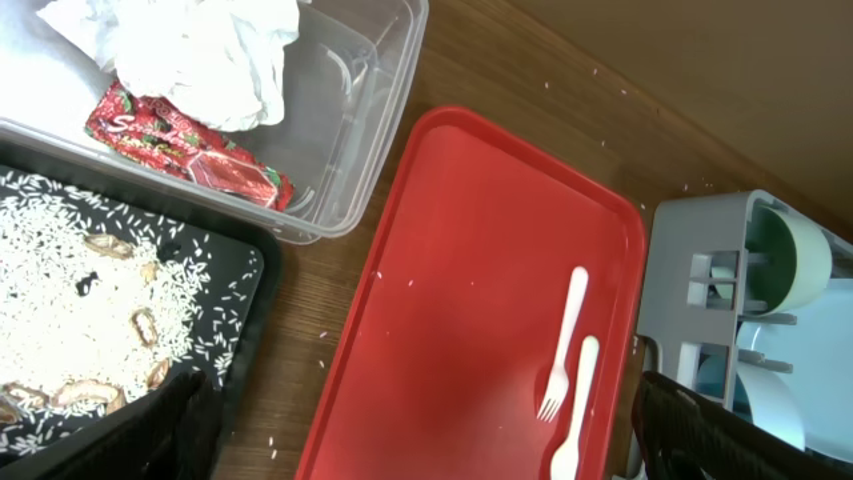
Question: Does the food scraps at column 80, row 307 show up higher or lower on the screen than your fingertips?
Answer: higher

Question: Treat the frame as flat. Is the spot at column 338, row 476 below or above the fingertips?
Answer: below

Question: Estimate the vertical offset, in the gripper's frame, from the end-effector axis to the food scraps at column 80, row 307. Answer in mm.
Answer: down: 88 mm

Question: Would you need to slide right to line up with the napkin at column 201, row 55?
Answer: no

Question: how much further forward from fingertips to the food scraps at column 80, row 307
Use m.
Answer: 0.159 m

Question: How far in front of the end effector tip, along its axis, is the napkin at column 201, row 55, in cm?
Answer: 23.7 cm

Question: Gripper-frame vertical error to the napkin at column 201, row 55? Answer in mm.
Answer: up: 58 mm

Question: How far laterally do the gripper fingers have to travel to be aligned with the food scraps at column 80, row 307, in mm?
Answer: left: 224 mm

